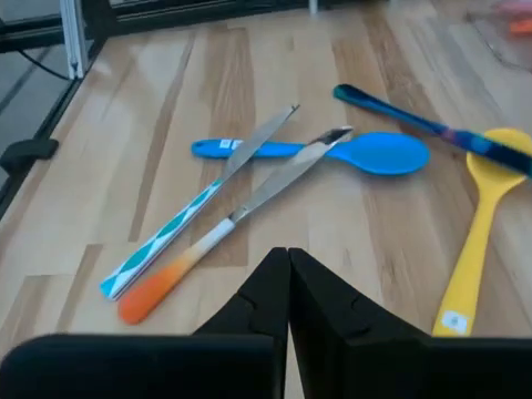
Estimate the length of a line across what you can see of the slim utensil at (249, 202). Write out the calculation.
Physical size: about 21.4 cm
Endpoints: (121, 318), (327, 132)
Size in pixels = sqrt((327 - 121)^2 + (318 - 132)^2) = 278 px
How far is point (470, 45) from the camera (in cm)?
38.1
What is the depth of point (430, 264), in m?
0.235
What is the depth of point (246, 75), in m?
0.413
